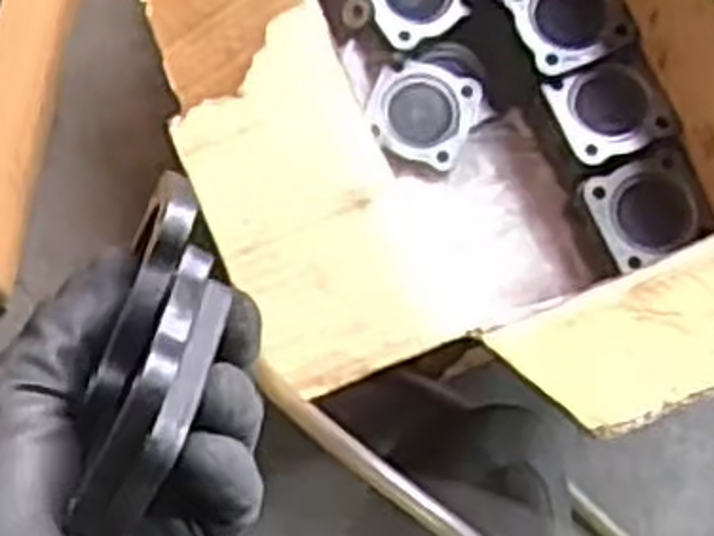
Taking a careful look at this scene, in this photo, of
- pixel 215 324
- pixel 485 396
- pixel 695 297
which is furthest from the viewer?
pixel 485 396

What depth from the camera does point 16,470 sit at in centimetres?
33.9

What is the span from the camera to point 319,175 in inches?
25.94

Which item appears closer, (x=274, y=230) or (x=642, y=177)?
(x=274, y=230)

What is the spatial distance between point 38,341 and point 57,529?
0.056 meters

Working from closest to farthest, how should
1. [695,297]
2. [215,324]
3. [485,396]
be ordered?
[215,324], [695,297], [485,396]

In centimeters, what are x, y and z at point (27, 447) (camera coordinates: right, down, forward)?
(-9.4, 5.1, 34.3)

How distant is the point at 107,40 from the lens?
0.835 metres

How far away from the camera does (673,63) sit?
0.772 metres

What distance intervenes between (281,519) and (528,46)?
1.112ft

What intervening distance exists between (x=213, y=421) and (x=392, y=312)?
0.323 meters

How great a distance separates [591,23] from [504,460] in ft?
0.922

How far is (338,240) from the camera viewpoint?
65.4 centimetres

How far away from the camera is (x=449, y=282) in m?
0.799

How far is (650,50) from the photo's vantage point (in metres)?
0.784

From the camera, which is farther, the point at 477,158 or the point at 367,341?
the point at 477,158

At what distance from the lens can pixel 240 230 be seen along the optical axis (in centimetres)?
64.9

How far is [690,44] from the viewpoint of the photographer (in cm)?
75.2

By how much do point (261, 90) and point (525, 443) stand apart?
26.4 centimetres

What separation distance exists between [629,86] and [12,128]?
1.261 ft

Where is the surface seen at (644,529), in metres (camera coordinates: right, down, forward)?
(0.179, 0.163, 0.787)

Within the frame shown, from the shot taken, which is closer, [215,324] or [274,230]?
[215,324]

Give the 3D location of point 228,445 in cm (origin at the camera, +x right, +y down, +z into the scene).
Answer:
(-3.6, 5.0, 34.5)
